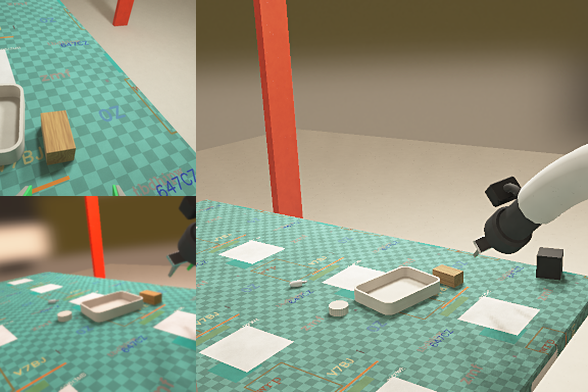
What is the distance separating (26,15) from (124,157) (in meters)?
0.392

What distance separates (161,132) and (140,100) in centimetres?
5.9

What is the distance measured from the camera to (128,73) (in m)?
1.712

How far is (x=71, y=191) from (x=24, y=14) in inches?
16.30

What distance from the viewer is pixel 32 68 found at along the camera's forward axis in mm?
323

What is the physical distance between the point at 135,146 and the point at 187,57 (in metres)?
2.075

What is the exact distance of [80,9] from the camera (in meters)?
2.562

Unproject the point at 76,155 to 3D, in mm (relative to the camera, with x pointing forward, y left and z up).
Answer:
(225, 23, -64)

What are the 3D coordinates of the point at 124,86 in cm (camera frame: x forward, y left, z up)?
(32.9, -4.2, 1.9)

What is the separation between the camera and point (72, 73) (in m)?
0.331

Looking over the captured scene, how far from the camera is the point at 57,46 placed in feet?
1.256

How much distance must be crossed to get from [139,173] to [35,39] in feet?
1.001

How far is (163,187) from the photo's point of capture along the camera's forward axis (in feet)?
0.709

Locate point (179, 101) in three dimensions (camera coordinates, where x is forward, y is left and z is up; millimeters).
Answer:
(1557, -615, -26)

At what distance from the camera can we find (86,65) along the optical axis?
0.354 m

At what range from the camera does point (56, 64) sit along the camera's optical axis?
13.43 inches

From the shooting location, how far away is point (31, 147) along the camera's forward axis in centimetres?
22.2
